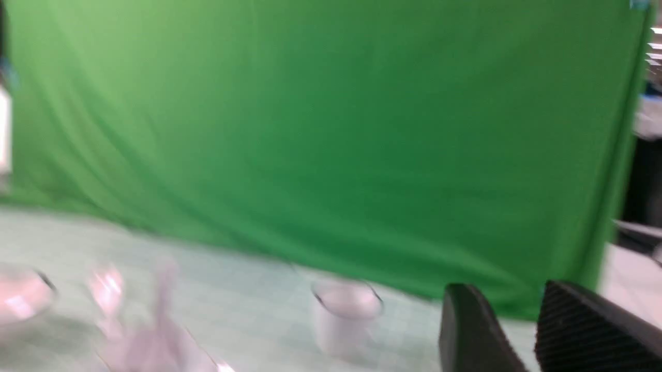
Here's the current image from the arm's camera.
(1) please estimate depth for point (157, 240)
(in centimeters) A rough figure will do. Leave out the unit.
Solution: 81
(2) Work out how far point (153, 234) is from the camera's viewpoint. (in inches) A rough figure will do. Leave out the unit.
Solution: 33
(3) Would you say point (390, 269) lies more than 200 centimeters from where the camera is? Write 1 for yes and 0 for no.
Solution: 0
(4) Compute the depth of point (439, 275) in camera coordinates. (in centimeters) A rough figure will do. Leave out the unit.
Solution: 71
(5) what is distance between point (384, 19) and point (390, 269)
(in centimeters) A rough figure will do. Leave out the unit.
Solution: 37
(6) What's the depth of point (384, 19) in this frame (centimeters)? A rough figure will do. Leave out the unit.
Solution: 67
